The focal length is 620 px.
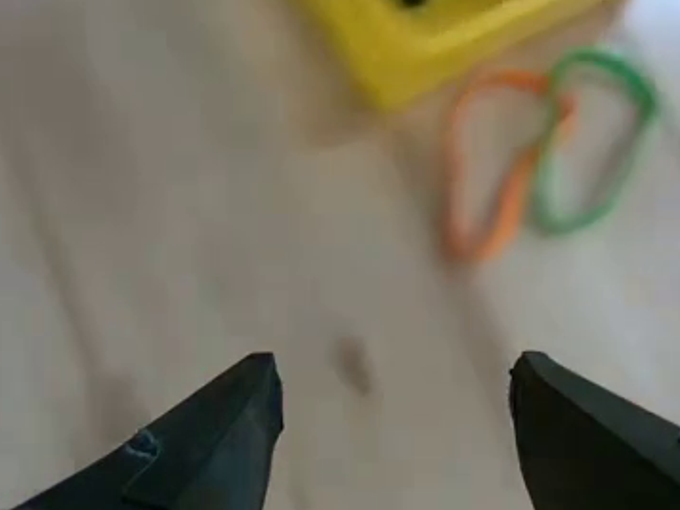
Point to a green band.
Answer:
(541, 149)

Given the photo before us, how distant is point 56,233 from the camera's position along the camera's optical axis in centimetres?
18.1

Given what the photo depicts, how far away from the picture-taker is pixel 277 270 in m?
0.188

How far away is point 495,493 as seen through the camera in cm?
18.0

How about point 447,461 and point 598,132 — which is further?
point 598,132

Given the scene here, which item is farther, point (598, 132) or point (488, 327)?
point (598, 132)

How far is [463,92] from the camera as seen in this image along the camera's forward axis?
21.4cm

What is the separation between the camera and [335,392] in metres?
0.181

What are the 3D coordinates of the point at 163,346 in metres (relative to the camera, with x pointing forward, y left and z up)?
(0.177, 0.050, -0.026)

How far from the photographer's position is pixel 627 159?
0.712ft

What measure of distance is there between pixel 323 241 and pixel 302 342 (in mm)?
32

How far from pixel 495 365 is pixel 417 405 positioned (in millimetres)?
28

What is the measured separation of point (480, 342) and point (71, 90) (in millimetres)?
147

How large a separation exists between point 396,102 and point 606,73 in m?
0.082

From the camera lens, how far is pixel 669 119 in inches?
8.83

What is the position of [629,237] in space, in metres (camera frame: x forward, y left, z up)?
(0.209, -0.098, 0.006)

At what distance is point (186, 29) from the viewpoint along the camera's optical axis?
0.668 ft
